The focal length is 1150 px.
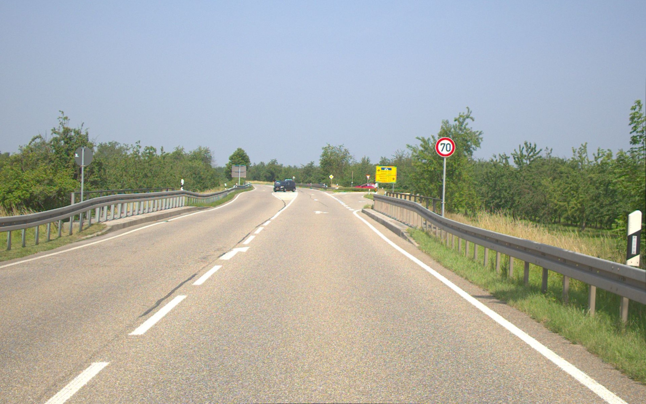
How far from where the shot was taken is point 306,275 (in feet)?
63.6

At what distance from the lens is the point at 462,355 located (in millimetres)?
10429

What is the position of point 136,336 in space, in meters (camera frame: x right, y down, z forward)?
(-1.82, 1.35, 11.38)

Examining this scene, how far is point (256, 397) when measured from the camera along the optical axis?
8184 millimetres

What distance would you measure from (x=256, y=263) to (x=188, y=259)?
1847 millimetres

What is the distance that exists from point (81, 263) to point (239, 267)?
3.12 metres

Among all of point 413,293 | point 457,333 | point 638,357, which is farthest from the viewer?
point 413,293

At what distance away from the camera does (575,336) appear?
11.5 m

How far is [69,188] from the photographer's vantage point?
64985mm

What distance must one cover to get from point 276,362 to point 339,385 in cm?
125

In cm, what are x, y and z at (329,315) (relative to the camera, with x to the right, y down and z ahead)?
(10, 136, 1347)

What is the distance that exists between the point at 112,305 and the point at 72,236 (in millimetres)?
16231

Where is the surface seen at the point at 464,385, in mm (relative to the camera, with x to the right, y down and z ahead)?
(1099, 1423, 8823)

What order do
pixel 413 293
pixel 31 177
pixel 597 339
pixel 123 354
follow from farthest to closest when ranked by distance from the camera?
1. pixel 31 177
2. pixel 413 293
3. pixel 597 339
4. pixel 123 354

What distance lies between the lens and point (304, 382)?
883 cm

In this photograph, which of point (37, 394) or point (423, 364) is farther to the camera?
point (423, 364)

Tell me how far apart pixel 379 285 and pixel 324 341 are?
6.40 m

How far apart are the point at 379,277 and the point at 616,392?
10490mm

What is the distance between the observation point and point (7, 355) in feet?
33.2

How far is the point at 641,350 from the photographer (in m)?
9.94

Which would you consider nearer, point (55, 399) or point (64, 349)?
point (55, 399)

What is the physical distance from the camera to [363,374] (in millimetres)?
9252

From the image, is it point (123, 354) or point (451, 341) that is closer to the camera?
point (123, 354)
